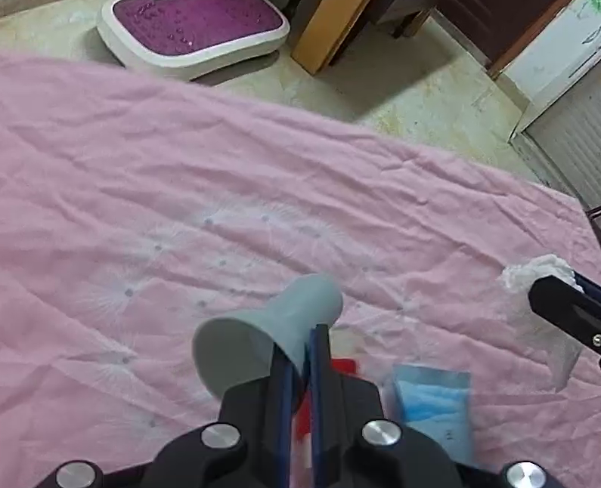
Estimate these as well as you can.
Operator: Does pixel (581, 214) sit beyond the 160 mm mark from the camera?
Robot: Yep
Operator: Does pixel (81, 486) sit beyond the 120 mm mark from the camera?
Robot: Nope
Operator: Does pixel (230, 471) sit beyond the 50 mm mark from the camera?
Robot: Yep
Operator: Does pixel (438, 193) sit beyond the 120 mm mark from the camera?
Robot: Yep
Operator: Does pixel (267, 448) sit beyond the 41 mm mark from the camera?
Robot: Yep
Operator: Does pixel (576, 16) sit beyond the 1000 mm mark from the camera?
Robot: Yep
